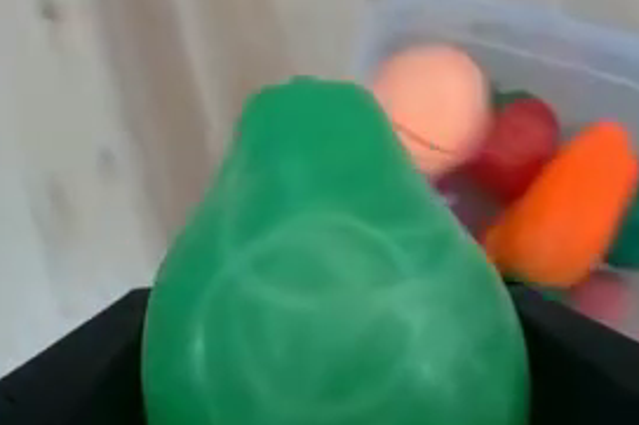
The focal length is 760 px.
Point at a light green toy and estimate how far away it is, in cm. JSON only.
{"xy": [330, 379], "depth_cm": 6.7}
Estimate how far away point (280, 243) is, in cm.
7.3
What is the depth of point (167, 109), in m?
0.35
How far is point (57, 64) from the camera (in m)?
0.35
